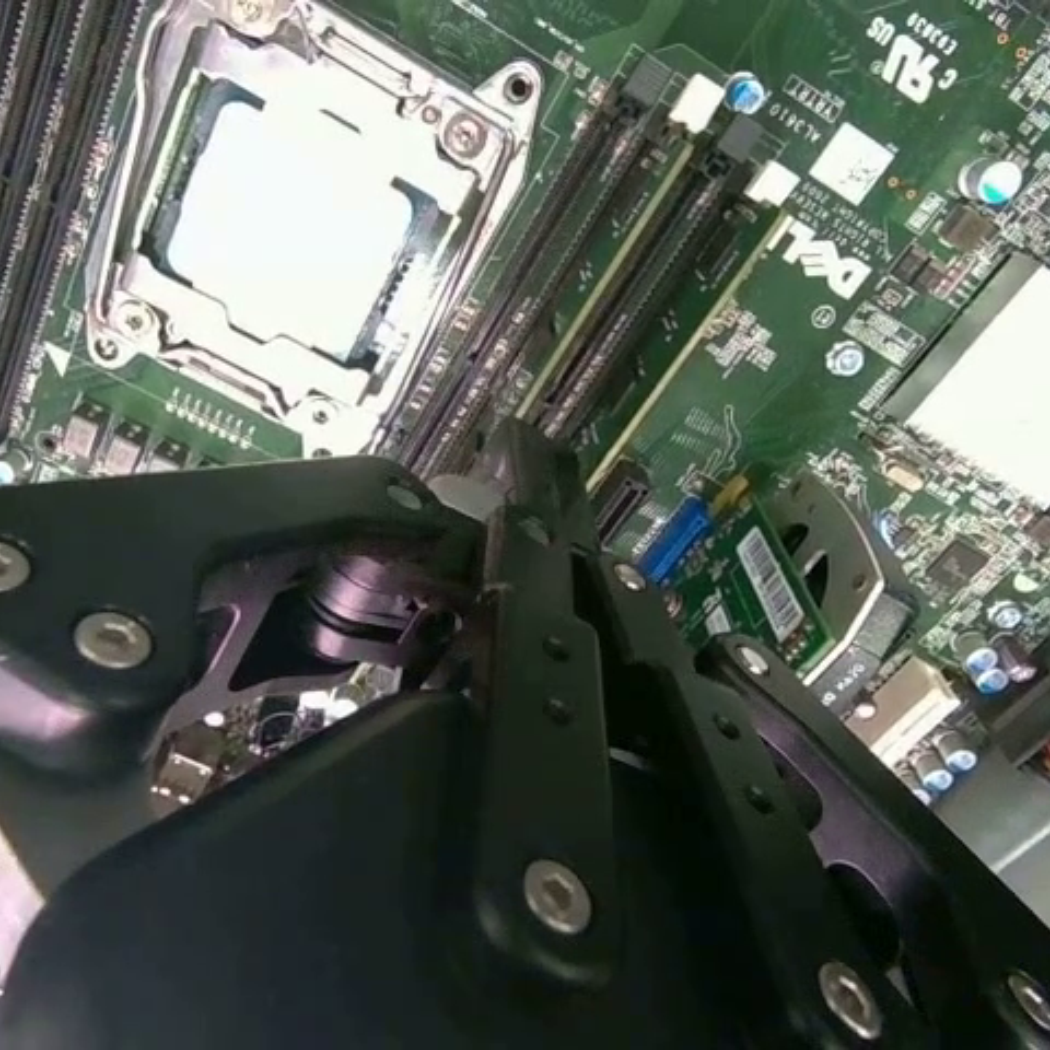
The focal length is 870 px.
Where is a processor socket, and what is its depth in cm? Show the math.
Location: (305, 206)
Opposite edges: (125, 174), (467, 273)
Size in pixels = sqrt((467 - 125)^2 + (273 - 174)^2) = 356 px
Physical size ≈ 7.5 cm
Distance = focal length * physical size / size in pixels = 870 * 7.5 / 356 = 18.3 cm
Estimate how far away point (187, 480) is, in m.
0.097
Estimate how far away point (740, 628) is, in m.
0.174
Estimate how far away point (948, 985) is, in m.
0.085
